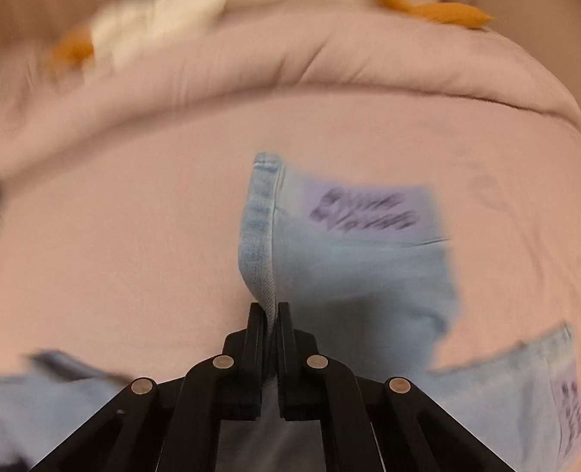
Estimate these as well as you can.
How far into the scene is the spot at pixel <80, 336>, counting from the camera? Its depth is about 5.5 inches.
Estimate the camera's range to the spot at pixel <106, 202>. Close to 8.4 inches.
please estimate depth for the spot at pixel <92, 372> Approximately 4.9 inches.
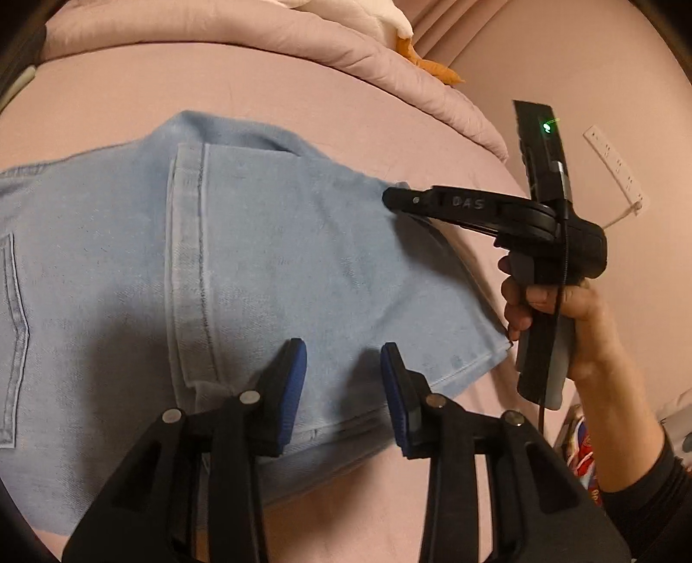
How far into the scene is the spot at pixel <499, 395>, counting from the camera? Its depth is about 7.0 inches.
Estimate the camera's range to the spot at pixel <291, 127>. Close to 7.9 inches.
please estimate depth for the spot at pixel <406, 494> Approximately 4.2 inches.
